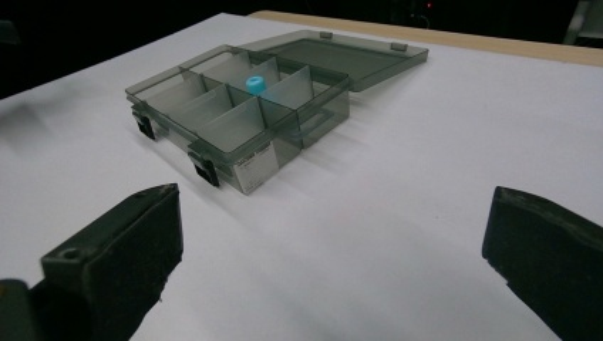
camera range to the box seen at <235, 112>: 25 cm
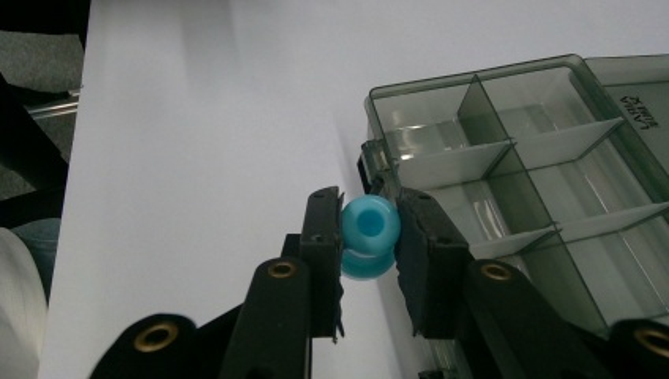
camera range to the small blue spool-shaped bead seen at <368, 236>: 9 cm
